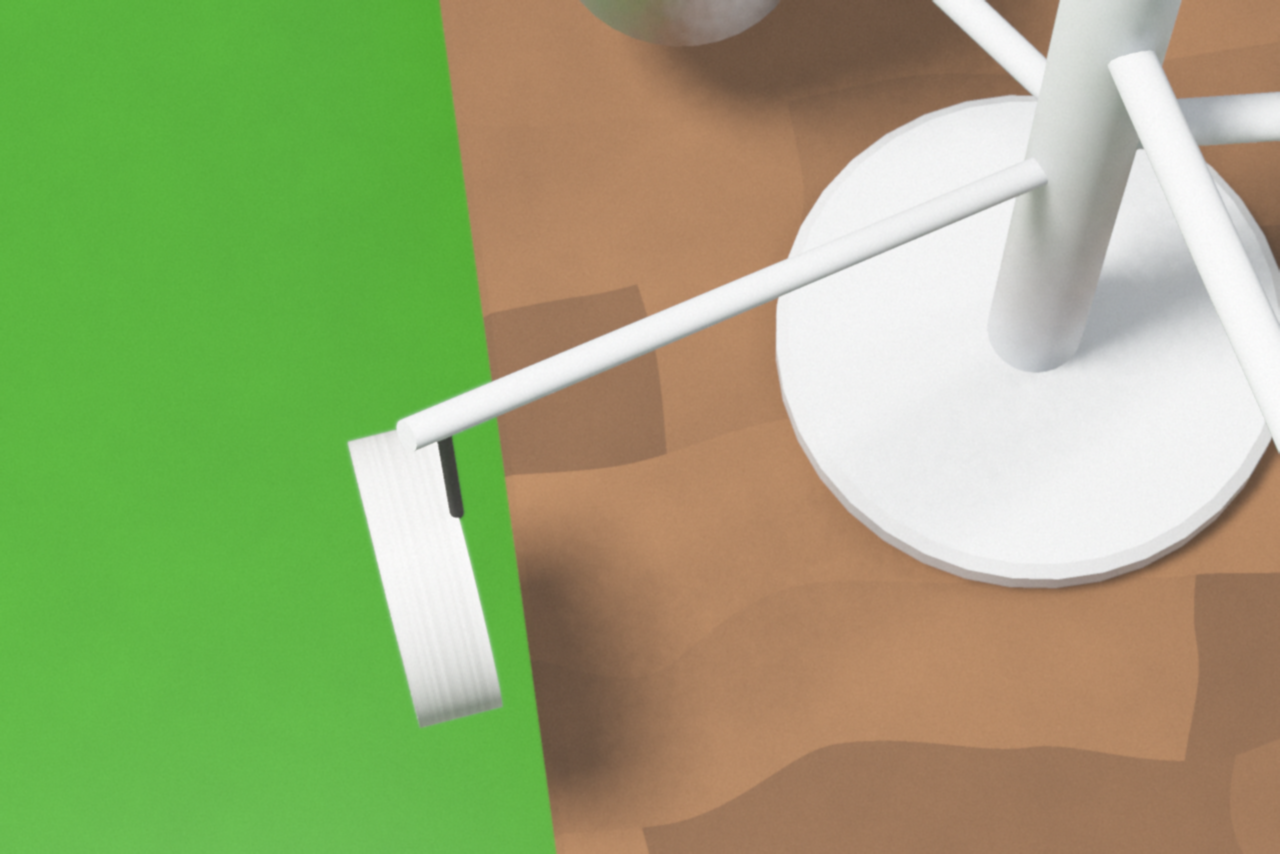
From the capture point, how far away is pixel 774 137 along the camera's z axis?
3.357 ft

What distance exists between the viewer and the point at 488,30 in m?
1.033

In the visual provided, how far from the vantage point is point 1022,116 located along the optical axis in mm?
1009

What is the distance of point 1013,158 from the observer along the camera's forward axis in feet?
3.300

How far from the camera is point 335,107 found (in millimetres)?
1835

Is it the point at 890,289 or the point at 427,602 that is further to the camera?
the point at 890,289

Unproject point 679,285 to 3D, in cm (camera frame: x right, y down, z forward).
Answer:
(1.0, -3.6, 101.0)

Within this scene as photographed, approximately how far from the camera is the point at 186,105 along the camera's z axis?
183.5cm

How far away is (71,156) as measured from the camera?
1.827 m

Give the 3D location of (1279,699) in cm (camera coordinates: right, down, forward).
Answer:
(15.8, 6.7, 97.4)

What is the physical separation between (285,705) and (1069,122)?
3.133ft

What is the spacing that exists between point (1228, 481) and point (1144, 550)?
0.091 feet

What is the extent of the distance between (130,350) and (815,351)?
0.854 meters

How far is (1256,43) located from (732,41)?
0.450 feet

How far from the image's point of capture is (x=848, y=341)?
990 millimetres

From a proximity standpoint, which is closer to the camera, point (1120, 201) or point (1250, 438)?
point (1120, 201)

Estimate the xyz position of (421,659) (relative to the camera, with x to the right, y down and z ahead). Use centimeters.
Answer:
(-4.7, 5.0, 85.3)

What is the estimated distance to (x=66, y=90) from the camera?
72.36 inches

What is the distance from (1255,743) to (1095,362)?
103 mm

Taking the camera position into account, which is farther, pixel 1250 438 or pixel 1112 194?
pixel 1250 438

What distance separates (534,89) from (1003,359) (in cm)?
14.4
